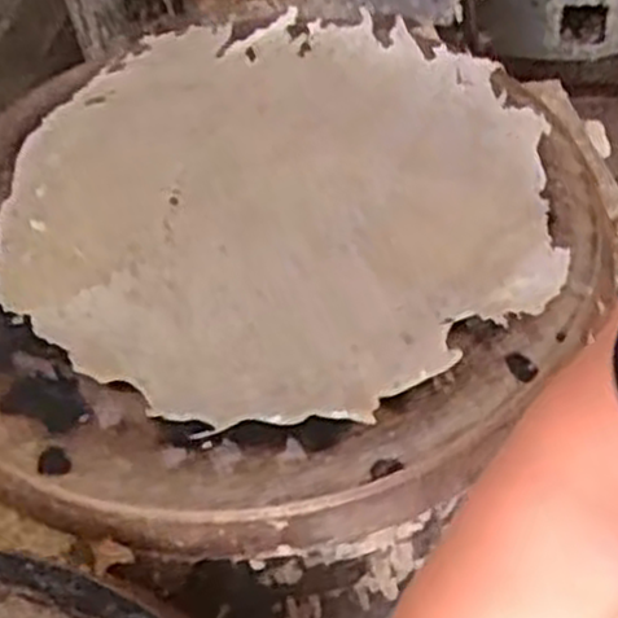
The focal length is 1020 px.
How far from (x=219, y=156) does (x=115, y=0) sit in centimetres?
42.5

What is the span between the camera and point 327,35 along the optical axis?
958mm

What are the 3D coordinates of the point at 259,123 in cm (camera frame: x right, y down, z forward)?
(-4.2, -16.1, 91.0)

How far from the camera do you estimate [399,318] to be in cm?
75.9

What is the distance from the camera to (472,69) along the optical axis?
0.884 metres

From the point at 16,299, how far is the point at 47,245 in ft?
0.186

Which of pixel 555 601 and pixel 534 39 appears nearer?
pixel 555 601

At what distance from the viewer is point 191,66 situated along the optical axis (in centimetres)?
96.9

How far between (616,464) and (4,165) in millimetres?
679

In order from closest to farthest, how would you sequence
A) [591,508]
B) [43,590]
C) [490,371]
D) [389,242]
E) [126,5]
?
[591,508], [43,590], [490,371], [389,242], [126,5]

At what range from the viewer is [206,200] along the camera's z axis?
0.857 m

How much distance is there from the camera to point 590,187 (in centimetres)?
85.2

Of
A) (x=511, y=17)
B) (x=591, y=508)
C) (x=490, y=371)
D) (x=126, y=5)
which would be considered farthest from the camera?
(x=511, y=17)

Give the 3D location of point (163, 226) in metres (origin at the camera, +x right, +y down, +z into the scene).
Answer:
(-0.118, -0.067, 0.862)

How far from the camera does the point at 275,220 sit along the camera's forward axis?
2.709ft

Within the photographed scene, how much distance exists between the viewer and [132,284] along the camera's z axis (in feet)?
2.659

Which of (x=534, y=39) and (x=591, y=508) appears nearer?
(x=591, y=508)

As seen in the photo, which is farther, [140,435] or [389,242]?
[389,242]

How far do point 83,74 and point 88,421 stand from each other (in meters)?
0.366

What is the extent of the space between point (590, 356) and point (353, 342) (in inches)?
14.69

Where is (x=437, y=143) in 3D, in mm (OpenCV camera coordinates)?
(109, -141, 871)

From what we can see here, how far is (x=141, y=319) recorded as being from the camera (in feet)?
2.595

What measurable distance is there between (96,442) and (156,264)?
160 millimetres
